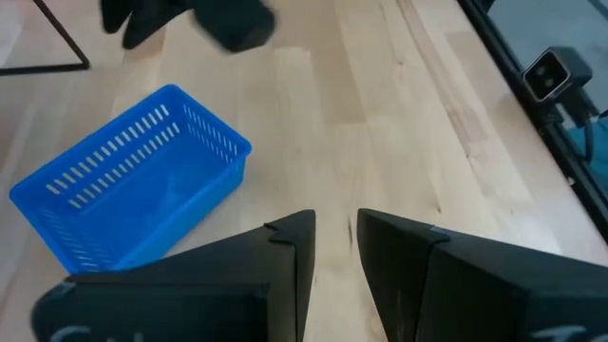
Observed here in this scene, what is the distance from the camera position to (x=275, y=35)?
39.9 centimetres

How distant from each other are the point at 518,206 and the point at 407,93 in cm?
16.4

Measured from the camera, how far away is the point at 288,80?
0.361 metres

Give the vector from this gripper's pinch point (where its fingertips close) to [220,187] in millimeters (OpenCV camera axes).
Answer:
(-83, -8, 154)

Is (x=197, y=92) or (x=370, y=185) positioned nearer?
(x=370, y=185)

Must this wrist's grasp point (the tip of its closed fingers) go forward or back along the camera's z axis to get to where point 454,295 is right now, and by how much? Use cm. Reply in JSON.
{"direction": "back", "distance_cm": 5.4}

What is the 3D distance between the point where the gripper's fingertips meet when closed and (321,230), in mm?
169

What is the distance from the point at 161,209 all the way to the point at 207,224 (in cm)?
4.7

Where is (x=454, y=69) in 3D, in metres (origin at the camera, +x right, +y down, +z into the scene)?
(0.183, -0.129, 0.377)

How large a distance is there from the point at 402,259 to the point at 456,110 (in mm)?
321

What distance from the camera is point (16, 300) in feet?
0.791

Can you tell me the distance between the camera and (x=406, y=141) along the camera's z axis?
32.4cm

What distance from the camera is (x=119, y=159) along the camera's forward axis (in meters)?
0.283

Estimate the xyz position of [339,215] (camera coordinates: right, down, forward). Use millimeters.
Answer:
(30, 37, 283)

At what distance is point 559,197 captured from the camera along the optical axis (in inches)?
11.70

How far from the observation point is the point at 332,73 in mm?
368

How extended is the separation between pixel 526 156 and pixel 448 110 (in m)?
0.092

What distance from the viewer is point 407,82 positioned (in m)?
0.364

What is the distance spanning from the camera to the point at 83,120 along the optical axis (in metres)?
0.327

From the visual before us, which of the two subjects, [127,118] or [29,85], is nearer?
[127,118]

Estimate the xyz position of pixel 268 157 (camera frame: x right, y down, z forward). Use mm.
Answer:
(-38, -17, 310)

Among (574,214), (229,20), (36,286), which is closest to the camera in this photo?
(229,20)

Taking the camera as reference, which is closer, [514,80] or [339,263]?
[339,263]

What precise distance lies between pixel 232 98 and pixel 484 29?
0.348 meters

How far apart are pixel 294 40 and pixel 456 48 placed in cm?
21.0

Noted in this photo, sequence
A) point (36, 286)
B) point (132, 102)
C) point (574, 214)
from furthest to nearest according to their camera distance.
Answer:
1. point (132, 102)
2. point (574, 214)
3. point (36, 286)

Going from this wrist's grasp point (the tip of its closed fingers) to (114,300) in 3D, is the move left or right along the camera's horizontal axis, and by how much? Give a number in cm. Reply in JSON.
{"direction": "left", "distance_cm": 3.1}
